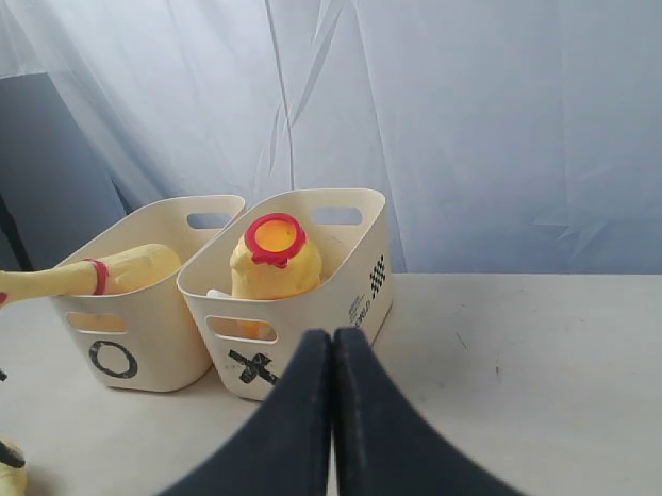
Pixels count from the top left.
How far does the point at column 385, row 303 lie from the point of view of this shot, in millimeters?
About 637 millimeters
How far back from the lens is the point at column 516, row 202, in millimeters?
About 747 millimeters
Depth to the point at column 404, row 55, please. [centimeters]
About 69.2 centimeters
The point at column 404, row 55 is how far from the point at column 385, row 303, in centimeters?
About 33.0 centimeters
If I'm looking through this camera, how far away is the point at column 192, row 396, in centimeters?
About 59.2 centimeters
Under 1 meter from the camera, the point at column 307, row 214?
Yep
